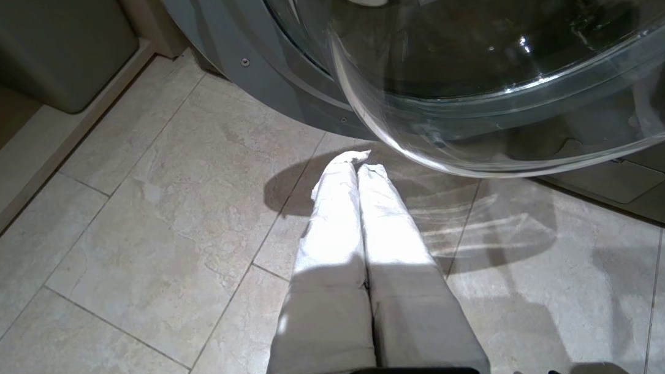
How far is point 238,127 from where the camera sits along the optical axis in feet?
2.928

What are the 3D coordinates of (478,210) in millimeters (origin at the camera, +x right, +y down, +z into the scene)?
(286, 47, 790)

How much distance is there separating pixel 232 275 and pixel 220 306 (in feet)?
0.194

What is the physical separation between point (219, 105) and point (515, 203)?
676 mm

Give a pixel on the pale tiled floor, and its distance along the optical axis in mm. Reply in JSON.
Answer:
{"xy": [159, 227], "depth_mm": 781}

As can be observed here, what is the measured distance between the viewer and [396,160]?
843 millimetres

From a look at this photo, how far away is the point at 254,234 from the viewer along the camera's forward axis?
76.9 cm

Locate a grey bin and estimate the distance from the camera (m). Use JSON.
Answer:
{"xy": [49, 38], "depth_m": 0.722}

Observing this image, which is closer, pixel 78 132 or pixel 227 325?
pixel 227 325

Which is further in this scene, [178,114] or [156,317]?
[178,114]

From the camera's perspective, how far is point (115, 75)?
911 mm

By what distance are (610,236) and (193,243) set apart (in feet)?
2.597

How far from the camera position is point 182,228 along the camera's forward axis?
78.0cm

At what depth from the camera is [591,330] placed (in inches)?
26.71

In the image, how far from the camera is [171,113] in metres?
0.919

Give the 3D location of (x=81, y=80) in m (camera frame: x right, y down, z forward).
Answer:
(-0.525, -0.223, 0.819)

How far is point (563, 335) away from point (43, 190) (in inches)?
41.21

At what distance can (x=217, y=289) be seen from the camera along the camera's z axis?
719 mm
